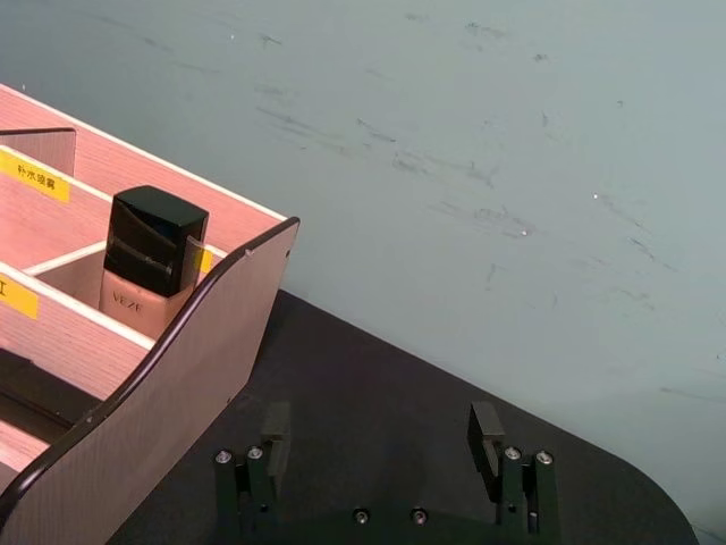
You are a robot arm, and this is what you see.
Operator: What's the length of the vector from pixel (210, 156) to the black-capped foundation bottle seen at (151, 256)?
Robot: Roughly 10.9in.
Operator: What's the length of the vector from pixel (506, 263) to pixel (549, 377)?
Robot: Roughly 4.8in.
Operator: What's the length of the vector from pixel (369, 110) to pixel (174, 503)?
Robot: Roughly 12.9in.
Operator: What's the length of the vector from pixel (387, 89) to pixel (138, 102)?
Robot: Roughly 10.4in.
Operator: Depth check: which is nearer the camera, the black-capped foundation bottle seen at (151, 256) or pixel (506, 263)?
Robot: The black-capped foundation bottle seen at (151, 256).
